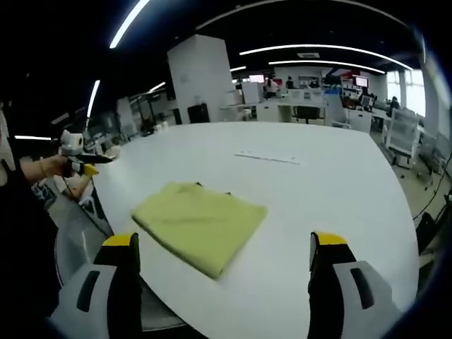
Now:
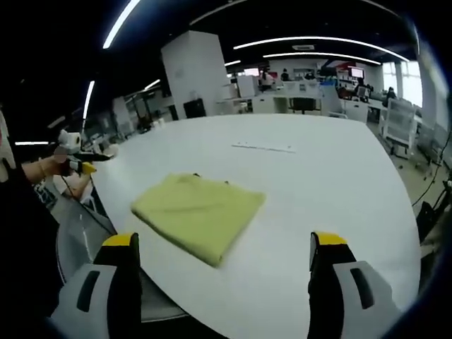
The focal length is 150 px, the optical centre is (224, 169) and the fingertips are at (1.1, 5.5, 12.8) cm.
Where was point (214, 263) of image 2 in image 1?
[214, 276]
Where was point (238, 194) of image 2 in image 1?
[240, 206]
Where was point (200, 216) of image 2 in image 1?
[201, 227]
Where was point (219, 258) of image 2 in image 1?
[220, 271]
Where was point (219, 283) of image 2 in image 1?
[219, 295]
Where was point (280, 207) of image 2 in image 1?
[282, 221]
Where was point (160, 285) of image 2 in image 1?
[160, 295]
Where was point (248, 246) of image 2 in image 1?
[250, 260]
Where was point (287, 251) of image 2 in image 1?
[288, 265]
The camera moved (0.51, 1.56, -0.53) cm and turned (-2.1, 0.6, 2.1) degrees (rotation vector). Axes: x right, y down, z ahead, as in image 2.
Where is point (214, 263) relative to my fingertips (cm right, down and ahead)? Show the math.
Same point in image 1: (214, 276)
Lens distortion: too large to triangulate
Depth by eye ≈ 23.5 cm
Right of the camera ≈ -1.8 cm
Down from the camera ≈ 17.3 cm
Offset = (right, down, depth) - fingertips = (-1.8, 17.3, 23.5) - (1.1, 5.5, 12.8) = (-2.9, 11.8, 10.7) cm
Between the fingers? no
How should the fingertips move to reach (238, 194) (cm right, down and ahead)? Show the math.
Same point in image 1: (240, 206)
Lens distortion: small
Corrected for the turn = (240, 206) rotated by (2.1, -0.6, -2.1) degrees = (240, 200)
Disparity in y = 200 - 194 = 6 px, too small to triangulate
Depth by eye ≈ 38.1 cm
Right of the camera ≈ 3.7 cm
Down from the camera ≈ 6.5 cm
Offset = (right, down, depth) - fingertips = (3.7, 6.5, 38.1) - (1.1, 5.5, 12.8) = (2.6, 1.0, 25.3) cm
Between the fingers? no
